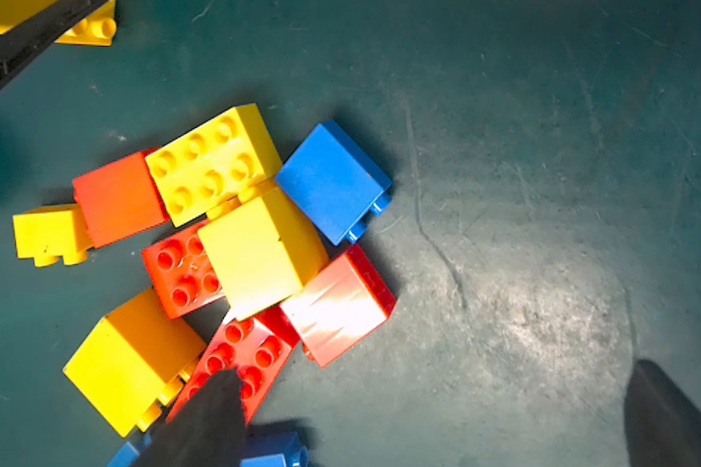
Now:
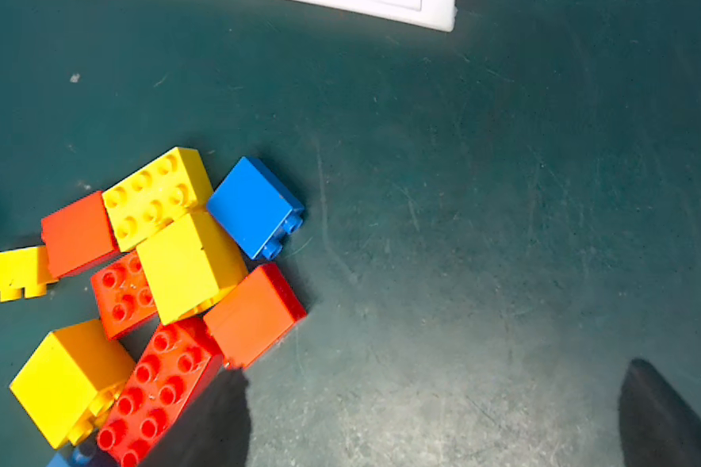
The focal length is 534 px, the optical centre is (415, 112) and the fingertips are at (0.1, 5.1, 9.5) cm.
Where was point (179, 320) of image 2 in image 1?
[254, 313]
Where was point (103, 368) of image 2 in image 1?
[165, 351]
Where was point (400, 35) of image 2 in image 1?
out of view
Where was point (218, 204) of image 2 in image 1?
[291, 179]
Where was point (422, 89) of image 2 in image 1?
[544, 47]
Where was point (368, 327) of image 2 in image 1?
[468, 318]
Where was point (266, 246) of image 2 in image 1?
[352, 231]
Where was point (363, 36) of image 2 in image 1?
out of view
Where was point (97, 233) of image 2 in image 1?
[144, 200]
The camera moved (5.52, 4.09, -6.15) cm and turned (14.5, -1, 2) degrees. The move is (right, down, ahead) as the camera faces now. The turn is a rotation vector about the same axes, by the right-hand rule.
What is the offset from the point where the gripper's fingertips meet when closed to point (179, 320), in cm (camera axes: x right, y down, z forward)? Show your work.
Same point in image 1: (254, 313)
Lens distortion: small
Corrected for the turn = (254, 313) rotated by (-14.5, 1, -2) degrees = (252, 492)
Parallax in y = 492 - 320 = 172 px
Pixels from centre = 492 - 112 = 380 px
Depth = (focal length × move down - pixels from centre × move ahead) / parallax = (534 × 4.09 - 380 × (-6.15)) / 172 = (2184.06 - (-2337)) / 172 = 4521.06 / 172 = 26.3 cm
Right of the camera ≈ -11.7 cm
Down from the camera ≈ 9.5 cm
Offset = (right, down, depth) - fingertips = (-11.7, 9.5, 26.3) - (0.1, 5.1, 9.5) = (-11.8, 4.4, 16.8) cm
Between the fingers? no
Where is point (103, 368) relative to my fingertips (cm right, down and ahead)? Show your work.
Same point in image 1: (165, 351)
Lens distortion: small
Corrected for the turn = (165, 351) rotated by (-14.5, 1, -2) degrees = (148, 546)
Parallax in y = 546 - 368 = 178 px
Pixels from centre = 546 - 112 = 434 px
Depth = (focal length × move down - pixels from centre × move ahead) / parallax = (534 × 4.09 - 434 × (-6.15)) / 178 = (2184.06 - (-2669.1)) / 178 = 4853.16 / 178 = 27.3 cm
Right of the camera ≈ -16.0 cm
Down from the camera ≈ 12.2 cm
Offset = (right, down, depth) - fingertips = (-16.0, 12.2, 27.3) - (0.1, 5.1, 9.5) = (-16.1, 7.1, 17.8) cm
Between the fingers? no
